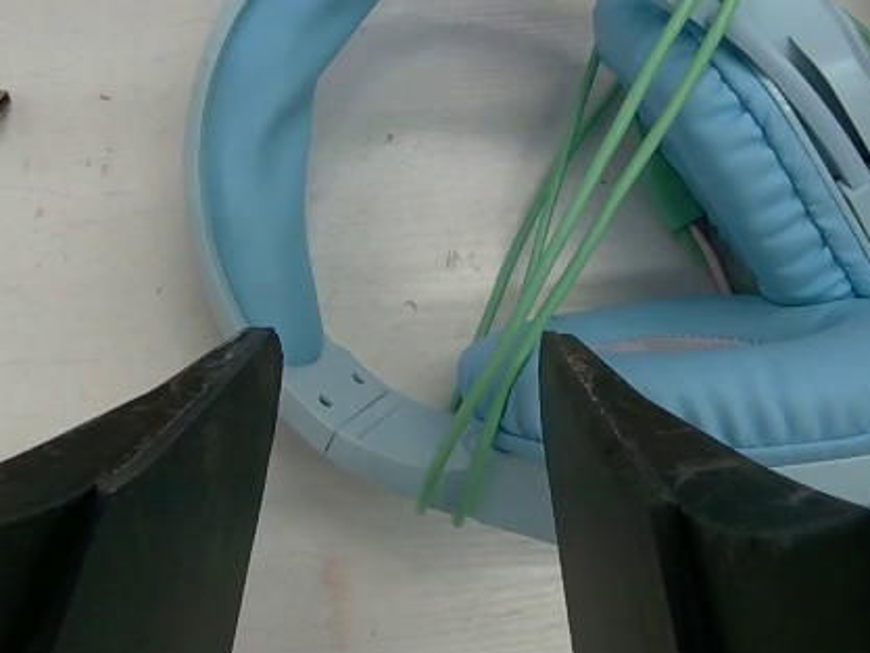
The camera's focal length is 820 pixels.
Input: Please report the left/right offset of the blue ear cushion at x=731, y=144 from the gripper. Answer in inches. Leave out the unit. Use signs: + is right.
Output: +2.9
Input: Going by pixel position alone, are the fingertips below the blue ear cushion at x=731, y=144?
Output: yes
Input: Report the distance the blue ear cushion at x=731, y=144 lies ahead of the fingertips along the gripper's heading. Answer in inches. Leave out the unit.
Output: 2.2
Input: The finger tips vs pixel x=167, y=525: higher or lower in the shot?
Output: higher
